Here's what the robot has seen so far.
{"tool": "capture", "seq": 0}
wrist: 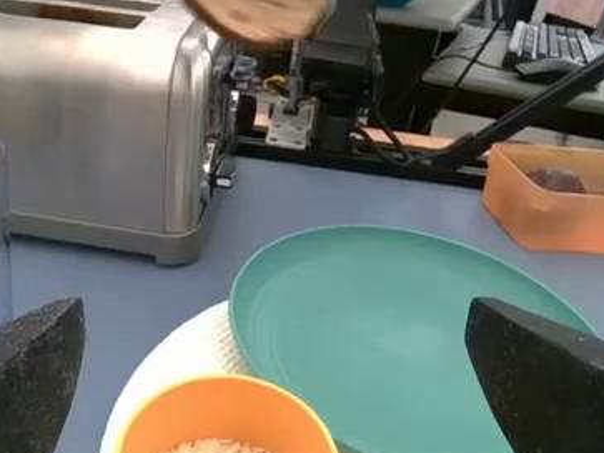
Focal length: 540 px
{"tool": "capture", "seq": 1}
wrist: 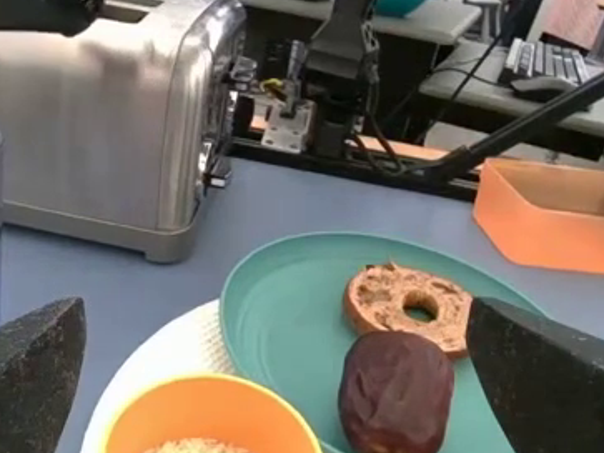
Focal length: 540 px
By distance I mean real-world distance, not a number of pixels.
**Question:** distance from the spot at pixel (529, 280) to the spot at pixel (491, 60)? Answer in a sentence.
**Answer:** It's about 69 cm.

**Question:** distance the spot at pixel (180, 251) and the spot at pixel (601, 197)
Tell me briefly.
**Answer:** approx 51 cm

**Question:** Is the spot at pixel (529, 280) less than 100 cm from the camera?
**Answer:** Yes

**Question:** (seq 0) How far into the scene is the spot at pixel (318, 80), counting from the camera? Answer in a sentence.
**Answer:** I'd estimate 66 cm.

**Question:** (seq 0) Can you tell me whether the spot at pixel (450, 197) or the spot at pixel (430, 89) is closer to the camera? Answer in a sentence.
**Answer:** The spot at pixel (450, 197) sits closer.

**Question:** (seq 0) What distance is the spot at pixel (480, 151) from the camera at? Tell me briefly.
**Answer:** Approximately 69 cm.

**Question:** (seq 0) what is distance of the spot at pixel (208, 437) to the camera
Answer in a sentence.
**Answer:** I'd say 22 cm.

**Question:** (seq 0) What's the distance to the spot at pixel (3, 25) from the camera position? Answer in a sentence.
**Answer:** I'd estimate 38 cm.

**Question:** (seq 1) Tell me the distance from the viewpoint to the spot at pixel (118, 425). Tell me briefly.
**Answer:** 19 cm or so.

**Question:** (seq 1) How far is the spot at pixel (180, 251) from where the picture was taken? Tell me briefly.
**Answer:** Estimated at 45 cm.

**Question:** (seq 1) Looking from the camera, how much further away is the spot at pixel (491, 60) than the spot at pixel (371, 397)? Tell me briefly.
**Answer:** Approximately 81 cm.

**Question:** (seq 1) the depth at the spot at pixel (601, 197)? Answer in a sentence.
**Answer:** I'd say 68 cm.

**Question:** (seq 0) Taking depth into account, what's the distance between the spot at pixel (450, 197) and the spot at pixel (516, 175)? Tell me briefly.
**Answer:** Approximately 10 cm.

